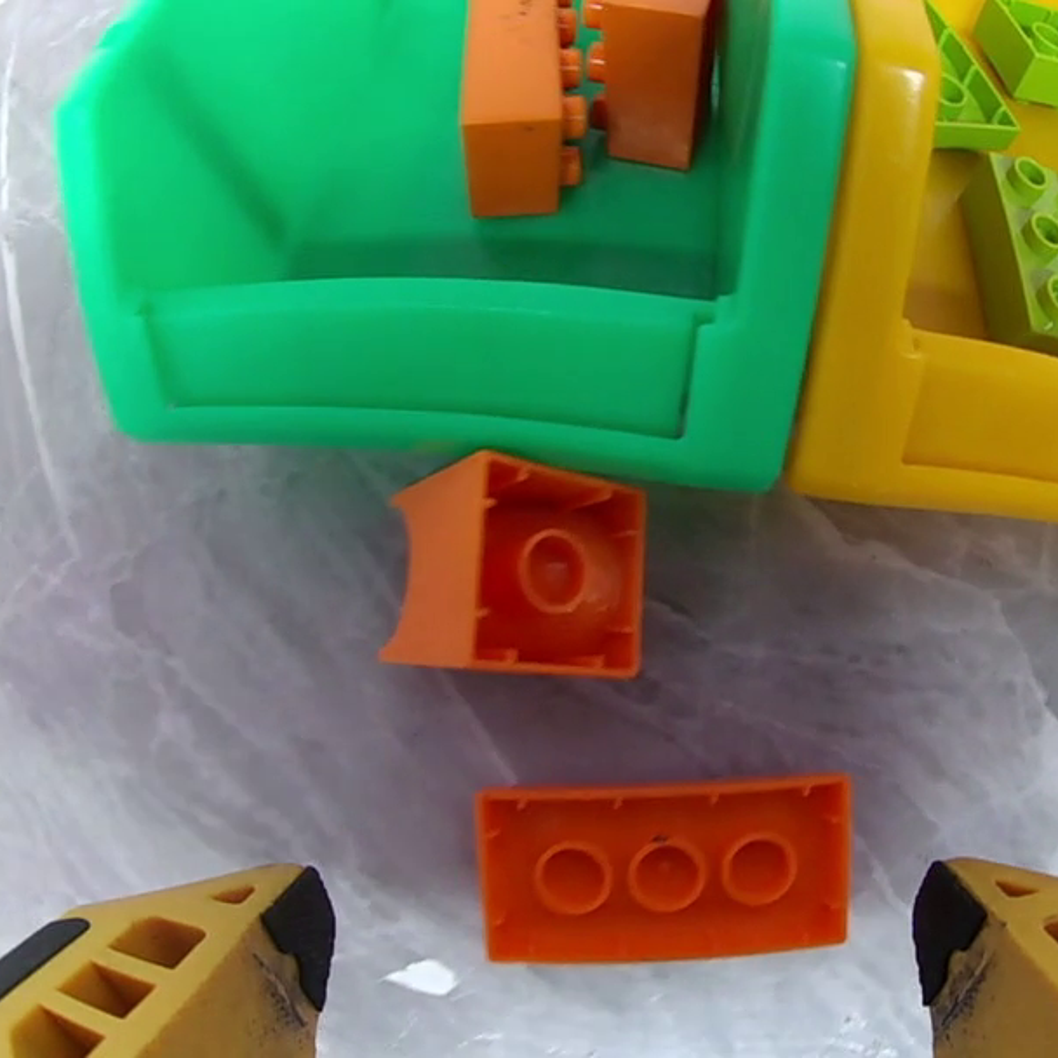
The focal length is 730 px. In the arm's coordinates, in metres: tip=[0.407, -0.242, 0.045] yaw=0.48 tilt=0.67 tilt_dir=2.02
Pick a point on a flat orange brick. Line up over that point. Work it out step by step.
Flat orange brick: at (663, 867)
Going straight down, the gripper lands at: (636, 865)
Offset right in the image ≈ 0.004 m
Offset up in the image ≈ 0.000 m
Image right, in the arm's axes = (cos(yaw), sin(yaw)) = (cos(0.48), sin(0.48)) = (0.887, 0.462)
Image up, in the arm's axes = (-sin(yaw), cos(yaw)) = (-0.462, 0.887)
Move = offset right × image right + offset up × image up = 0.004 × (0.887, 0.462) + 0.000 × (-0.462, 0.887) = (0.004, 0.002) m
New position = tip + move = (0.407, -0.242) + (0.004, 0.002) = (0.411, -0.240) m
Distance to move = √(0.004² + 0.002²) = 0.004 m
Lined up already (within 0.02 m)? 0.004 < 0.02, so yes
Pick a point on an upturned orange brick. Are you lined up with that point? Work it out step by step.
Upturned orange brick: at (519, 566)
Going straight down, the gripper lands at: (636, 865)
Offset right in the image ≈ -0.018 m
Offset up in the image ≈ 0.049 m
Image right, in the arm's axes = (cos(yaw), sin(yaw)) = (cos(0.48), sin(0.48)) = (0.887, 0.462)
Image up, in the arm's axes = (-sin(yaw), cos(yaw)) = (-0.462, 0.887)
Move = offset right × image right + offset up × image up = -0.018 × (0.887, 0.462) + 0.049 × (-0.462, 0.887) = (-0.039, 0.035) m
New position = tip + move = (0.407, -0.242) + (-0.039, 0.035) = (0.368, -0.207) m
Distance to move = √((-0.039)² + 0.035²) = 0.052 m
Lined up (within 0.02 m)? 0.052 ≥ 0.02, so no
